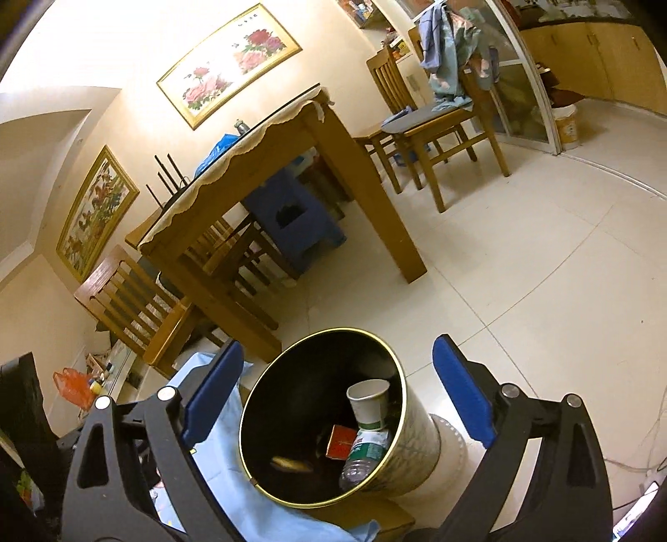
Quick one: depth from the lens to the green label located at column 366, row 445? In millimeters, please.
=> Roughly 315 millimeters from the viewpoint.
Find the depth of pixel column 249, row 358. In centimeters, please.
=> The camera is 120.7 centimeters from pixel column 249, row 358.
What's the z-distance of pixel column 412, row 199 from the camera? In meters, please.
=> Roughly 1.464 meters from the viewpoint.
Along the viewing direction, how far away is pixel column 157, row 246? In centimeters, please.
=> Somewhere near 75.3 centimeters.
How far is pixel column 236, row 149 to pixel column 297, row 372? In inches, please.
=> Somewhere around 24.5 inches.
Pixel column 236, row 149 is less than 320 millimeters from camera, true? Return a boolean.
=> False
